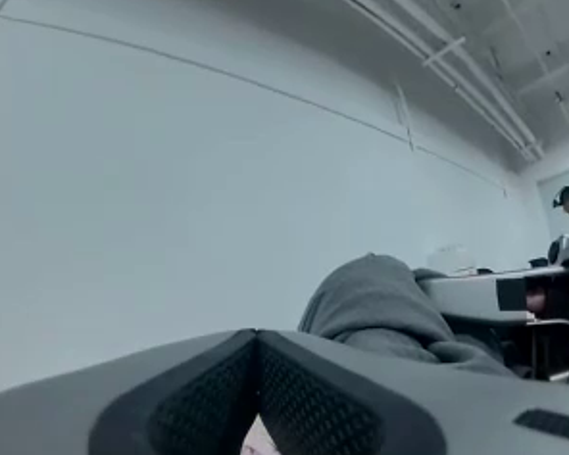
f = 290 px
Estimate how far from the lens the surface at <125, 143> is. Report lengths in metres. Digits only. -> 0.95
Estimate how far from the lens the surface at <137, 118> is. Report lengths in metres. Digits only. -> 1.00
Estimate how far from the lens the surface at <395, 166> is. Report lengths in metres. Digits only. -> 1.97
